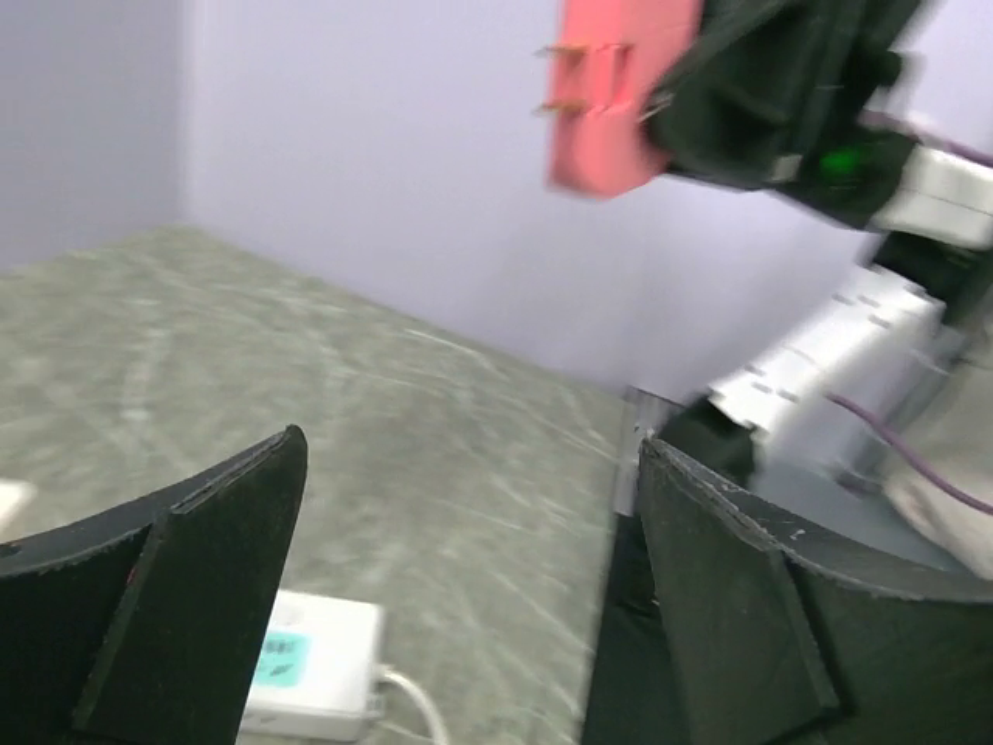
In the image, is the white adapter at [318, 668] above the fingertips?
no
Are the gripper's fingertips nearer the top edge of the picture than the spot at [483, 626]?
yes
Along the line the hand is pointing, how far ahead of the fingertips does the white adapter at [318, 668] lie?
0.012m
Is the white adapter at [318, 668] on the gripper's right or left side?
left
